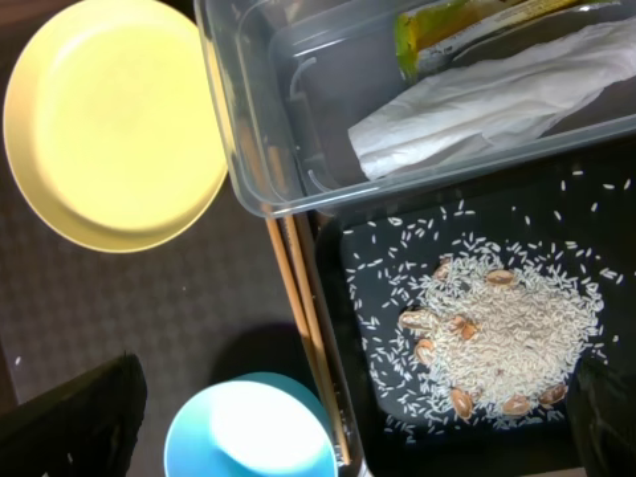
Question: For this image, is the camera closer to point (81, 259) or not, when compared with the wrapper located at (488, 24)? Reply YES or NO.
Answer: NO

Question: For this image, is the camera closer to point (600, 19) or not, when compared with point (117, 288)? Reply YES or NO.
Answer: YES

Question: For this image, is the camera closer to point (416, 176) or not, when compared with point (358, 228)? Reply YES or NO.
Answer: YES

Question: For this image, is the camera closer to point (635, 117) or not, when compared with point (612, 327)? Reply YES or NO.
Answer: YES

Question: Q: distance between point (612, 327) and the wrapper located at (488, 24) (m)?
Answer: 0.216 m

